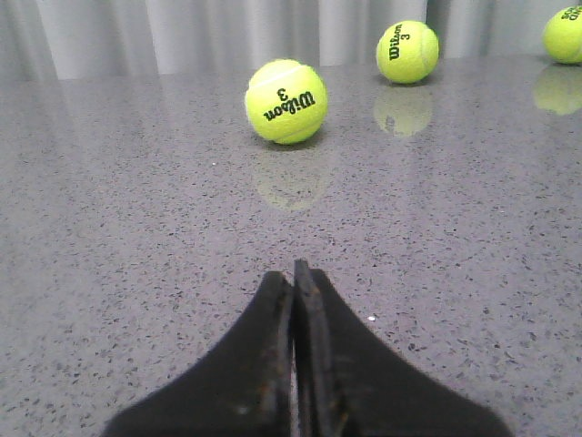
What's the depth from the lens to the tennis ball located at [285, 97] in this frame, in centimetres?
roughly 34.2 centimetres
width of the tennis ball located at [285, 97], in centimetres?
roughly 6.6 centimetres
